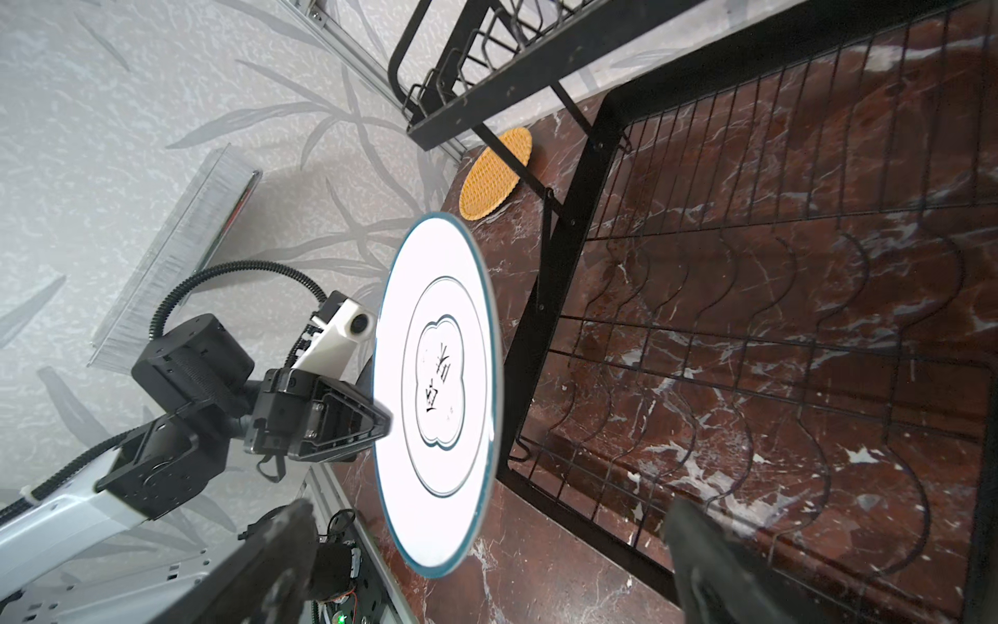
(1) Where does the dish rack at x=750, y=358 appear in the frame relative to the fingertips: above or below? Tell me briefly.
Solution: In the frame, the dish rack at x=750, y=358 is above the fingertips.
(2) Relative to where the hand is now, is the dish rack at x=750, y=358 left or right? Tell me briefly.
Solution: Right, I think.
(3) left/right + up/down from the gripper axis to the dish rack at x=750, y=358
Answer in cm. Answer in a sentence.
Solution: Shift 19.9 centimetres right and 6.0 centimetres down.
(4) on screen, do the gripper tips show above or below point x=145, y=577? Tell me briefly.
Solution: The gripper tips appear above point x=145, y=577 in the 2D image.
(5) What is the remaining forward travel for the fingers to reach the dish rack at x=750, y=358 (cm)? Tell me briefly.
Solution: Roughly 16.4 centimetres.
